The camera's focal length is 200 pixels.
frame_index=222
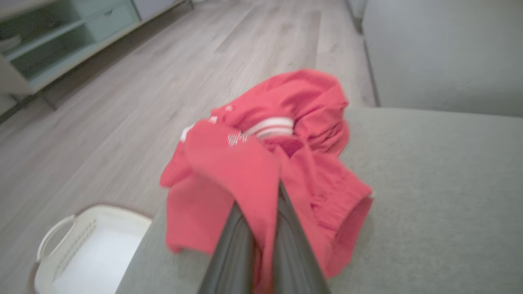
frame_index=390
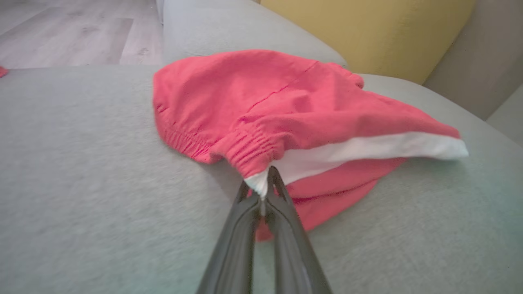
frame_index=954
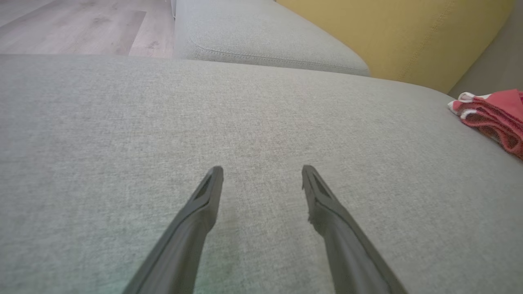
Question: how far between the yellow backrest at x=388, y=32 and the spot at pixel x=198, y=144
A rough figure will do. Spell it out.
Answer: seven hundred forty-five millimetres

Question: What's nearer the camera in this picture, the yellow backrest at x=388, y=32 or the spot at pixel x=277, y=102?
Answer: the spot at pixel x=277, y=102

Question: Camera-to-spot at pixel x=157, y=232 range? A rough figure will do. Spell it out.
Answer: ninety-six millimetres

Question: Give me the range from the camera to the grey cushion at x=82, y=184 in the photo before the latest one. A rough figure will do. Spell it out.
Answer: one hundred thirty millimetres

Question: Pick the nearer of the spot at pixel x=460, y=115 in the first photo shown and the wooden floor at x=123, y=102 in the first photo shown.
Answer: the spot at pixel x=460, y=115 in the first photo shown

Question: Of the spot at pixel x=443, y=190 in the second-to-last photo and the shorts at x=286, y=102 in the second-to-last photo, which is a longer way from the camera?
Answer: the spot at pixel x=443, y=190 in the second-to-last photo

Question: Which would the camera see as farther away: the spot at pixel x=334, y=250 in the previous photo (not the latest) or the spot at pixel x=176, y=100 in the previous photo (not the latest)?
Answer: the spot at pixel x=176, y=100 in the previous photo (not the latest)

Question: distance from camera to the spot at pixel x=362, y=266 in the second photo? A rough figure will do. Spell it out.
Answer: one hundred thirty-one millimetres

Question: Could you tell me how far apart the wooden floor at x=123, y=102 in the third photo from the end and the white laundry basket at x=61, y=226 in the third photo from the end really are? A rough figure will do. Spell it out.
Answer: eight hundred seventy millimetres

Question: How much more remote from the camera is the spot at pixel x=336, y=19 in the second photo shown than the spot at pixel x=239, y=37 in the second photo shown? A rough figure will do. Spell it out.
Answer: two hundred fifteen millimetres

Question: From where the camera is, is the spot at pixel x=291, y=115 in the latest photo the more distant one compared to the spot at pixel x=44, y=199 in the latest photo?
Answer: yes

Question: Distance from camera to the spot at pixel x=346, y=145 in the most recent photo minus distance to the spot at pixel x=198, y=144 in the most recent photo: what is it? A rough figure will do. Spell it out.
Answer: thirty-four millimetres

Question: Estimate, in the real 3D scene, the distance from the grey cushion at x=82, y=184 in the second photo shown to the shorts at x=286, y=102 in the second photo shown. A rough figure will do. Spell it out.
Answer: one hundred fifty-seven millimetres

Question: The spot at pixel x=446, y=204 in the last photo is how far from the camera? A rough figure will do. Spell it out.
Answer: one hundred fifty-four millimetres

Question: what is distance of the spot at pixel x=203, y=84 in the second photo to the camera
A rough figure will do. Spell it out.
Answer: one hundred seventy-four millimetres

